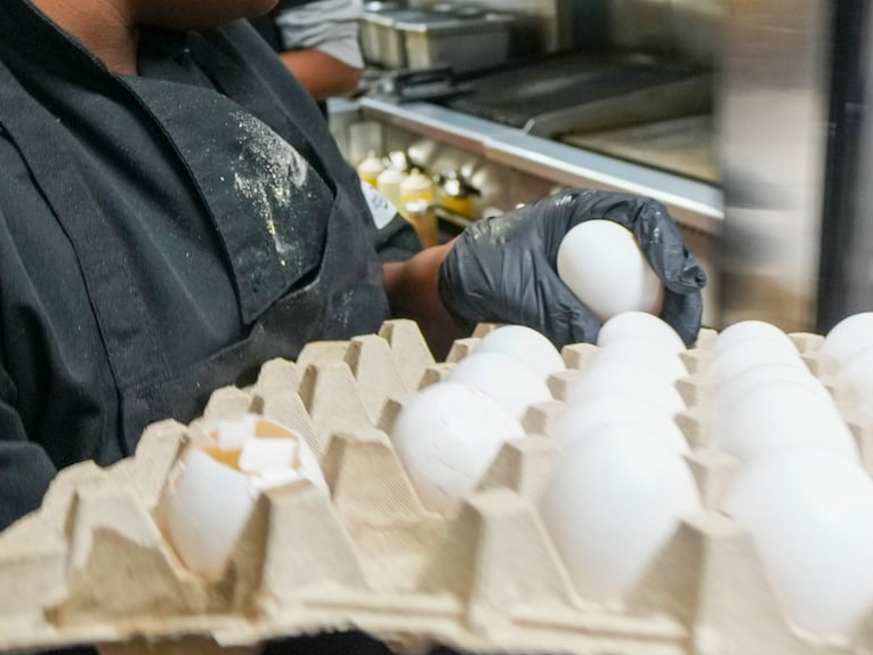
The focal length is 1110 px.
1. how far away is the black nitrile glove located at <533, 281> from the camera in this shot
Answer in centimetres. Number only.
47.5
